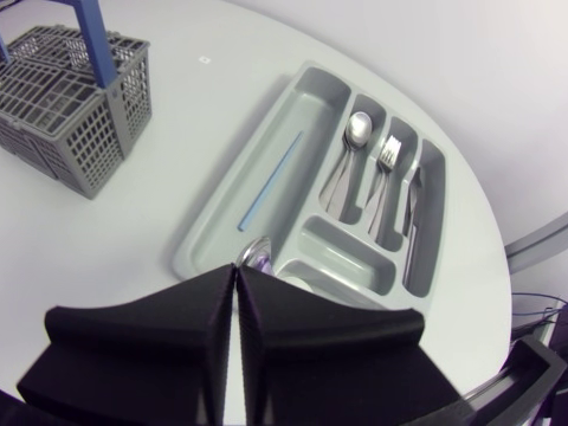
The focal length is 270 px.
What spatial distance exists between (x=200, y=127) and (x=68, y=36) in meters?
0.216

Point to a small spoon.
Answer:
(256, 251)

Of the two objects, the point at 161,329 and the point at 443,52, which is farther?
the point at 443,52

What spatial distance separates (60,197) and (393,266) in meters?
0.393

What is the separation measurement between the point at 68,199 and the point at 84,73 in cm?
14.8

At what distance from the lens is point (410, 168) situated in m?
0.370

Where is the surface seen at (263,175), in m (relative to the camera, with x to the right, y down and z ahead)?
(-0.025, -0.046, 0.327)

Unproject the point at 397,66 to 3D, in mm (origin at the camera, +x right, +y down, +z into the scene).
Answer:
(274, -325, 515)

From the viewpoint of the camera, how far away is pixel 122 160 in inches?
10.76

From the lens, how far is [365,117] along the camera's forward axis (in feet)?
1.294

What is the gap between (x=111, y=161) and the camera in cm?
25.2

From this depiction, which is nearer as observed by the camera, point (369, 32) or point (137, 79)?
point (137, 79)

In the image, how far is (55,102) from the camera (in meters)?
0.151

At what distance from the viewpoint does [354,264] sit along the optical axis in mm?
307

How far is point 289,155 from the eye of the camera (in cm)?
35.2

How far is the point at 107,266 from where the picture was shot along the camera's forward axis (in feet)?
0.747

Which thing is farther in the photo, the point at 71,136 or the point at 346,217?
the point at 346,217

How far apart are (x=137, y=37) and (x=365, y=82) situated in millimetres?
464
